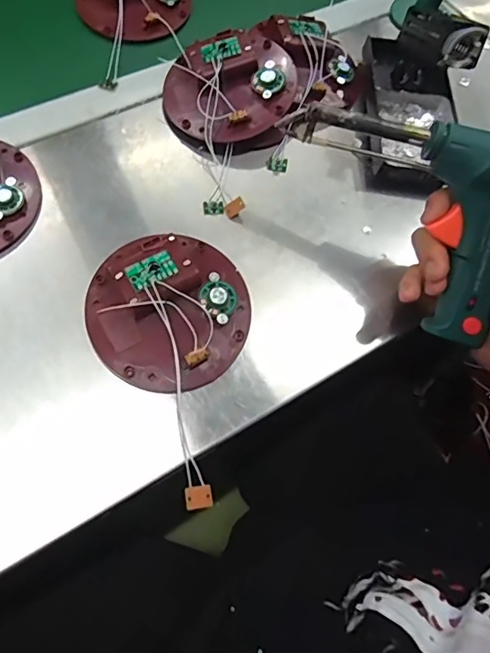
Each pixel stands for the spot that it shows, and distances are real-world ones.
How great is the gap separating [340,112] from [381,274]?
0.479 feet

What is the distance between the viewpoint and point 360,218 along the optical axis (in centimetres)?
44.3

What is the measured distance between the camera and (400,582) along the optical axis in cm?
33.4

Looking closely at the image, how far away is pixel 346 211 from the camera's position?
0.441 m

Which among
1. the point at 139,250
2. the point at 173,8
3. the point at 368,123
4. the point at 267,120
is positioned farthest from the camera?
the point at 173,8

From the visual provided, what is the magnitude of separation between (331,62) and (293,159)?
0.428 ft

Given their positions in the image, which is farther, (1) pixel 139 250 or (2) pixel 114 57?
(2) pixel 114 57

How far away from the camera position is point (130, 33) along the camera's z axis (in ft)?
1.578

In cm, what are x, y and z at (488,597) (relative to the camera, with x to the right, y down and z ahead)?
(12.4, 13.7, 30.4)

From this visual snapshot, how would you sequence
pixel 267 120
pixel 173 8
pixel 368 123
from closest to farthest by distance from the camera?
pixel 368 123
pixel 267 120
pixel 173 8

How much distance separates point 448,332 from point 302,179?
17.4 centimetres

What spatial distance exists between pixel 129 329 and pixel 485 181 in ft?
0.859

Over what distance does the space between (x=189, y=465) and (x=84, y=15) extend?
0.458 meters

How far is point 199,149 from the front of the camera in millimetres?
439

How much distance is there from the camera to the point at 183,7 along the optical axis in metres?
0.490

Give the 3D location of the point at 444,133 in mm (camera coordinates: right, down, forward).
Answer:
(132, -130, 334)

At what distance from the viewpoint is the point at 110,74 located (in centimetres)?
44.5

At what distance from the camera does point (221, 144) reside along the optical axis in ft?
1.417

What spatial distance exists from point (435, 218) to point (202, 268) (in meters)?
0.171

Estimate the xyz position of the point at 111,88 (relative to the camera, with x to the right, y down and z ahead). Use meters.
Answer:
(-0.128, -0.230, 0.439)

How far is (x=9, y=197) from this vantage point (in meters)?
0.370

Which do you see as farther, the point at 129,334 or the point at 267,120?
the point at 267,120

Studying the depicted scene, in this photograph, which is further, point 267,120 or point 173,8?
point 173,8
